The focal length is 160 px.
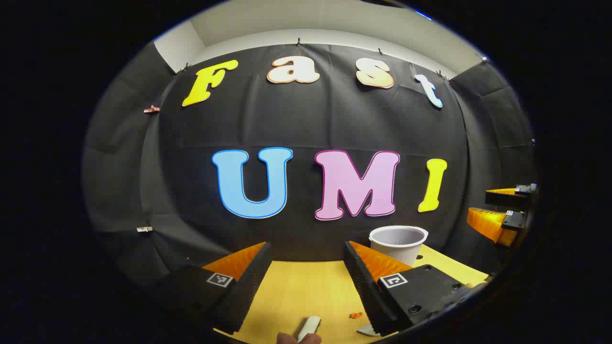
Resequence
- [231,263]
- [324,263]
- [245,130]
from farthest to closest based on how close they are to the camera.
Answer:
1. [324,263]
2. [245,130]
3. [231,263]

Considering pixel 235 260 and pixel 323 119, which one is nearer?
pixel 235 260

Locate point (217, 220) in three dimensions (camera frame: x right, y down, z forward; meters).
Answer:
(-0.342, 0.204, 0.500)

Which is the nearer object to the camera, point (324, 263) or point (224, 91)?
point (224, 91)

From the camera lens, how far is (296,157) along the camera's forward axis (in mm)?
489

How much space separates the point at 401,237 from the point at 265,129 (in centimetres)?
67.0

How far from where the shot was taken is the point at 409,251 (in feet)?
1.065

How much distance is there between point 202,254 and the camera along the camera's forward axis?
0.471 m

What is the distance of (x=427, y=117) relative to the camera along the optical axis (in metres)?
0.484

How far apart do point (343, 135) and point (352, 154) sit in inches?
3.08

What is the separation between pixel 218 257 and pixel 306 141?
67.1 centimetres

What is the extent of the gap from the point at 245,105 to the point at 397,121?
0.592m

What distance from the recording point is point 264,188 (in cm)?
49.4

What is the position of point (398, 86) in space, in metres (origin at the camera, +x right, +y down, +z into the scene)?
(0.432, -0.466, 0.496)

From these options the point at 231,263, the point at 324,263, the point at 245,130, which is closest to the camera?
the point at 231,263

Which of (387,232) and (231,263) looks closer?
(231,263)

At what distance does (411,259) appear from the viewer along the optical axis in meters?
0.336

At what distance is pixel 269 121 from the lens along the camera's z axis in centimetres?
48.0

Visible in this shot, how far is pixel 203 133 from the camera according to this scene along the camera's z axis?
46.3 cm

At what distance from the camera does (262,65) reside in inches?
19.36

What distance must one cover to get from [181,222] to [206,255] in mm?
198

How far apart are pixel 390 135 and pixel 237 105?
58.9cm

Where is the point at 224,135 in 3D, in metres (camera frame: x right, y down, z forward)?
(-0.285, -0.157, 0.468)
